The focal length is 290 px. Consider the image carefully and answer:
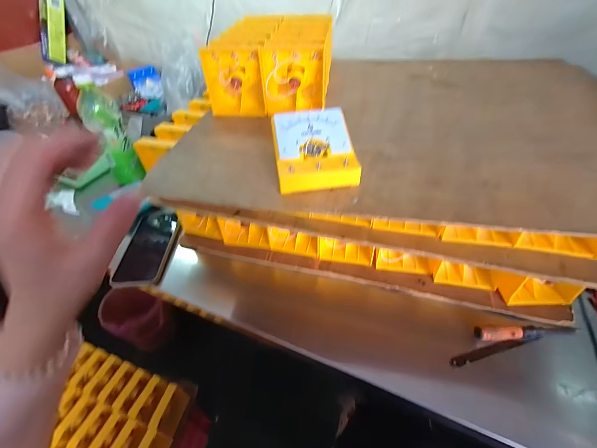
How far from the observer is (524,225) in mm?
243

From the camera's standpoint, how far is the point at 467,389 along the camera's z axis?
0.412 m

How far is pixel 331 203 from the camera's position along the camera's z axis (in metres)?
0.276

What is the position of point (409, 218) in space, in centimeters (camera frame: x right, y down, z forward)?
(10.0, -0.5, 25.9)

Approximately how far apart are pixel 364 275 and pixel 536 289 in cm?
23.3

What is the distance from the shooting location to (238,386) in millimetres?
1008

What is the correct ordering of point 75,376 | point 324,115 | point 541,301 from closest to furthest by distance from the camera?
1. point 324,115
2. point 541,301
3. point 75,376

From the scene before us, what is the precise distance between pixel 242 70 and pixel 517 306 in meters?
0.495

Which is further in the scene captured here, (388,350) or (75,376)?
(75,376)

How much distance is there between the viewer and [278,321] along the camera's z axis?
21.90 inches

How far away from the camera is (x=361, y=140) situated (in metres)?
0.354

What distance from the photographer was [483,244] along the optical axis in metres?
0.345

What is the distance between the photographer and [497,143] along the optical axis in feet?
1.085

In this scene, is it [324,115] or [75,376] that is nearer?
[324,115]

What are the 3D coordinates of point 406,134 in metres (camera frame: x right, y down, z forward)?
(0.138, -0.114, 0.365)

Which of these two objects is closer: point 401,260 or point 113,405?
point 401,260

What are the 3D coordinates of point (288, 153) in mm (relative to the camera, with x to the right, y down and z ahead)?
(-10, -72, 295)

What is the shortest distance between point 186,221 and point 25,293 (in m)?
0.300

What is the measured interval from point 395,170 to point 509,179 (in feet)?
0.358

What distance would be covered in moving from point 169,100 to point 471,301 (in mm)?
771

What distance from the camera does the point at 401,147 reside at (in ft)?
1.122

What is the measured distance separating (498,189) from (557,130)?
0.541 feet

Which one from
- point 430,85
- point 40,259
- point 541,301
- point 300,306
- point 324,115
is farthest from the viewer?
point 300,306
